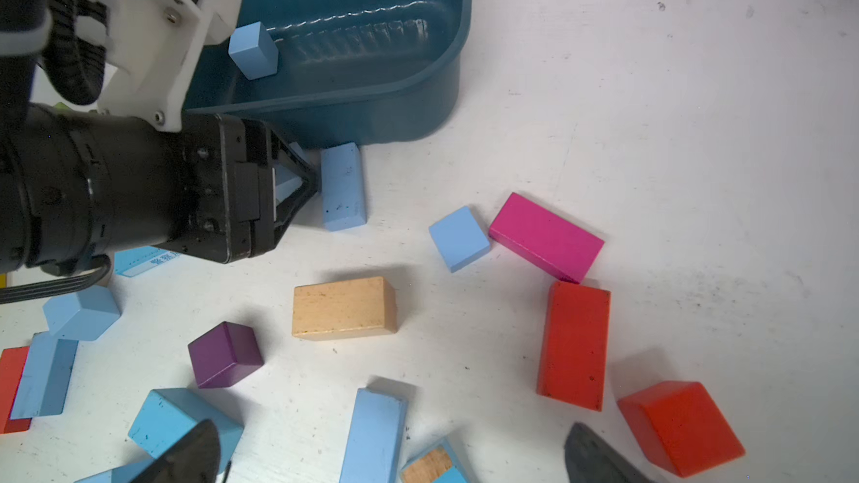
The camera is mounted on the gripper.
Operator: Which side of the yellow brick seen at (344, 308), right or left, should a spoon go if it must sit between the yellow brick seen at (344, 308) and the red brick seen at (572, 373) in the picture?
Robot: right
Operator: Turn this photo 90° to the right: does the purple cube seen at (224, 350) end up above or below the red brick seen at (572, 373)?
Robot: above
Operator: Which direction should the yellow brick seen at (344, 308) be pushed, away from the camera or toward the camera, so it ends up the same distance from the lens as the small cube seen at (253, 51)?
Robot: away from the camera
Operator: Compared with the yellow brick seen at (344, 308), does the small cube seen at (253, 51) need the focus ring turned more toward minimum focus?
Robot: no
